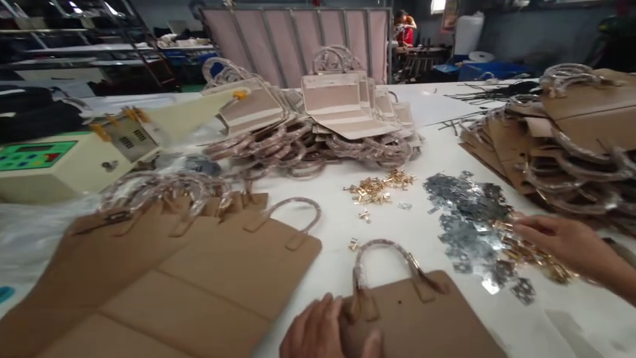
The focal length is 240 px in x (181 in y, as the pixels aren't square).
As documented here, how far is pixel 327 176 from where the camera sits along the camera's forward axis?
0.697 m

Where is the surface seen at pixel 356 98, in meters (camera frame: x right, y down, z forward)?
(0.126, -0.358, 0.756)

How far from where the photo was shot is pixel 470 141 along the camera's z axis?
69.7 centimetres

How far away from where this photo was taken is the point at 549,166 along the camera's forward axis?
41.0 centimetres

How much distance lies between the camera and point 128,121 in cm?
83.0

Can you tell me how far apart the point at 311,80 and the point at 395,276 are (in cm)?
67.3

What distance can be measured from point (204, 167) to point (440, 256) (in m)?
0.637

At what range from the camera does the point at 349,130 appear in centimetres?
64.3

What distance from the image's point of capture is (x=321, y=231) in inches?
21.20

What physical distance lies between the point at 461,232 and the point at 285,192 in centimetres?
43.0

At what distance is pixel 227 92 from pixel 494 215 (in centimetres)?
87.1

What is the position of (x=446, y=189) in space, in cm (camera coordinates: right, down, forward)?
(31.8, 4.1, 55.9)

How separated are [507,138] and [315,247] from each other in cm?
60.6

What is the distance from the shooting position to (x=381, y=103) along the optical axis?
0.826 metres

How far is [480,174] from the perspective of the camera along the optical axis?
58.1 centimetres

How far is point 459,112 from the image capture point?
36.83 inches

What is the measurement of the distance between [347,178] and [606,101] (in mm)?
683

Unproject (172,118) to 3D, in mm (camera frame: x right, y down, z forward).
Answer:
(-455, -273, 903)
